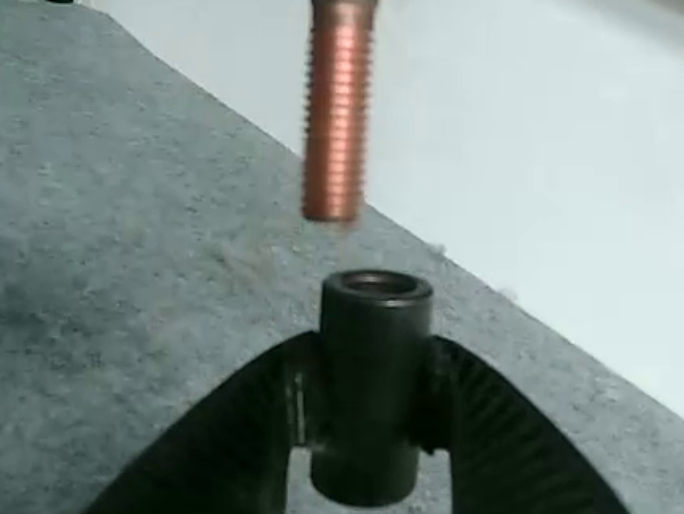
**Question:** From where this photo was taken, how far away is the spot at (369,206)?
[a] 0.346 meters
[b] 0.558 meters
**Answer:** b

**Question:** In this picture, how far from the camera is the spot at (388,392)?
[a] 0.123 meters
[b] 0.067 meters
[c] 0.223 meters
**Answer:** a

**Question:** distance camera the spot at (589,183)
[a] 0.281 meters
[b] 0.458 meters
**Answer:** b

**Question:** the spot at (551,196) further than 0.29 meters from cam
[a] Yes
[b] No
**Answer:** a

